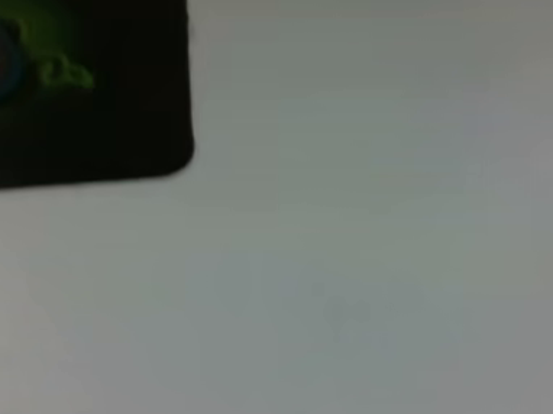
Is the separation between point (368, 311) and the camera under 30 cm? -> no
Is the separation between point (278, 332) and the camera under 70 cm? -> yes
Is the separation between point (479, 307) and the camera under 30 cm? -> no
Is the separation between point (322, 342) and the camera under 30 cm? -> no
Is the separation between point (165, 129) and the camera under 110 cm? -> yes
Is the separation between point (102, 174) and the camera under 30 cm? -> no
